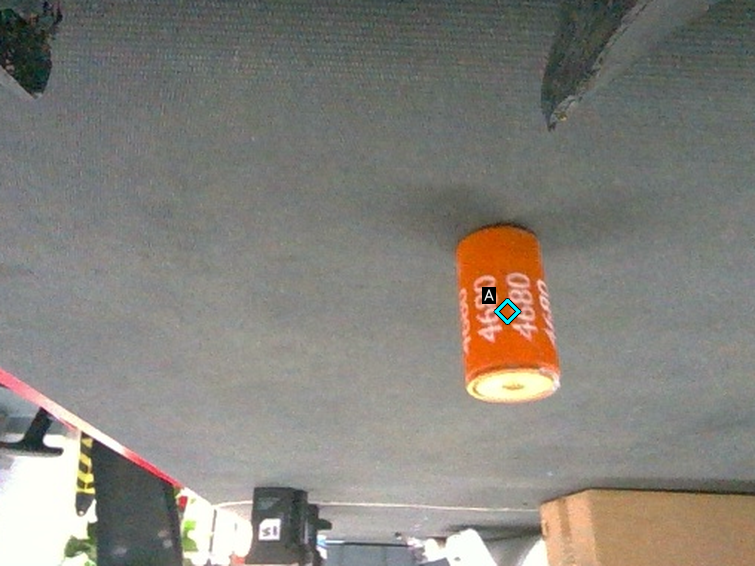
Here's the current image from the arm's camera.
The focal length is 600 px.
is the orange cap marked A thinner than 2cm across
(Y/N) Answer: N
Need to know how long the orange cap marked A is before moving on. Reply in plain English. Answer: I'd guess 9.1cm.
